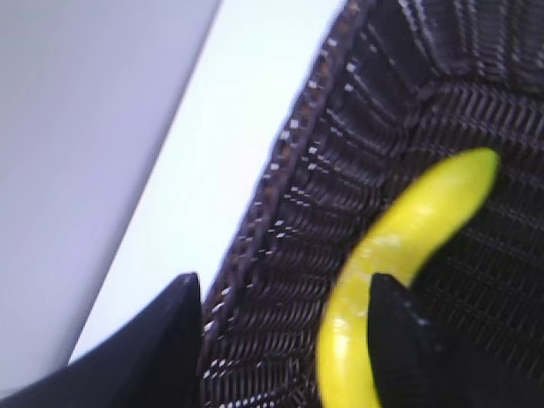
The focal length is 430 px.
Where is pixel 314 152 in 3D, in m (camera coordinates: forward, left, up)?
(0.229, -0.023, 0.027)

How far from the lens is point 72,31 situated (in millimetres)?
338

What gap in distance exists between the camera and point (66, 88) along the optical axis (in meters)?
0.35

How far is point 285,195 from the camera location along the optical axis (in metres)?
0.22

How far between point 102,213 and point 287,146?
0.25 metres

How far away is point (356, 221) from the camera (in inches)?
10.59

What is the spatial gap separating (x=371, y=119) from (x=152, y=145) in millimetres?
238

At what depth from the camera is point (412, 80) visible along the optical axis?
259 mm

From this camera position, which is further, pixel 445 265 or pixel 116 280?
pixel 116 280

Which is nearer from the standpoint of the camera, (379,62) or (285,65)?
(379,62)

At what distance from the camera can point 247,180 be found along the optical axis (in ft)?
1.13

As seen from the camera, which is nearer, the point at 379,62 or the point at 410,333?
the point at 410,333

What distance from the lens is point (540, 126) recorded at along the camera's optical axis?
237mm

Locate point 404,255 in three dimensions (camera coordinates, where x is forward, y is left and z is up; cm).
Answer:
(23.0, -7.0, -2.7)

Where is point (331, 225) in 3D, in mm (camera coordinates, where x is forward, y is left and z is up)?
(259, -35, -13)

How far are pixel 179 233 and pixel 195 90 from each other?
129mm

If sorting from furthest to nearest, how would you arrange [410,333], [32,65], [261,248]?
[32,65] > [261,248] > [410,333]

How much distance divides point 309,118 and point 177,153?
18.8 cm

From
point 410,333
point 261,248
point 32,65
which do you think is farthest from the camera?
point 32,65

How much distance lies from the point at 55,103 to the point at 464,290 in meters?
0.33

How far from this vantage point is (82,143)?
37.5 centimetres

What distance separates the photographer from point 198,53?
0.40 meters

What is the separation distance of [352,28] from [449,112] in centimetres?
8.7
